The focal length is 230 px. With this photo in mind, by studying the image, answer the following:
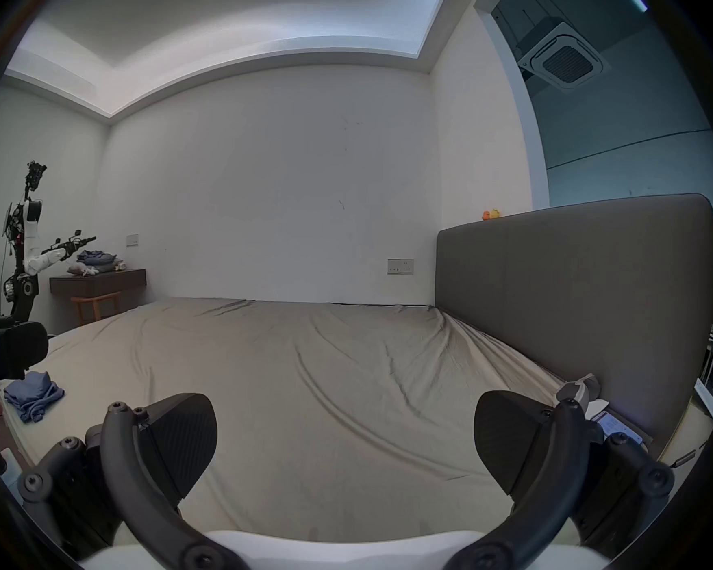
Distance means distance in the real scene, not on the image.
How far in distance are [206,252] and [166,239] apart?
0.406 m

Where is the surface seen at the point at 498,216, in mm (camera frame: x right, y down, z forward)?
(627, -299, 863)

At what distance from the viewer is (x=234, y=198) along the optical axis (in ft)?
4.418

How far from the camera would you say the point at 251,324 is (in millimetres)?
991

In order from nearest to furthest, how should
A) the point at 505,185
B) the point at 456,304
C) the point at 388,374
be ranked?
1. the point at 388,374
2. the point at 505,185
3. the point at 456,304

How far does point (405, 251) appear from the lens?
148.1 centimetres

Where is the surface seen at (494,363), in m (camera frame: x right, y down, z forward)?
(0.440, 0.250, 0.627)

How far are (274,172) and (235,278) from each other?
2.517ft

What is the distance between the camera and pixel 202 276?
1.398m

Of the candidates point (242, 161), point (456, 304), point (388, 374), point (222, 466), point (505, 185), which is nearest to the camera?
point (222, 466)

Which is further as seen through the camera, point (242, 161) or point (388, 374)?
point (242, 161)

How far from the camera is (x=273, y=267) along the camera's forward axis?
143.5 centimetres

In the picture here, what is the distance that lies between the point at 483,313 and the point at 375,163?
3.702 ft

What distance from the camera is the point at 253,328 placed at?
0.934 meters

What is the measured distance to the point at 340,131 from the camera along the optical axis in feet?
4.401

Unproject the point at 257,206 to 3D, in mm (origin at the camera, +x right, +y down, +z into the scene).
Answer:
(-645, -518, 1371)

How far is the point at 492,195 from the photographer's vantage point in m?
0.891

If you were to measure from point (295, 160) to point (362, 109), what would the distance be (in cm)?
61.7

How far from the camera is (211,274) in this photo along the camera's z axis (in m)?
1.403

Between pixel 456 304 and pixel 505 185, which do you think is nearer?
pixel 505 185

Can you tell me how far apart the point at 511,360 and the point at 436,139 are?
4.914 ft

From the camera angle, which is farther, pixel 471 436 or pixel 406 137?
pixel 406 137

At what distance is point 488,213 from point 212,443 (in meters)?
1.136
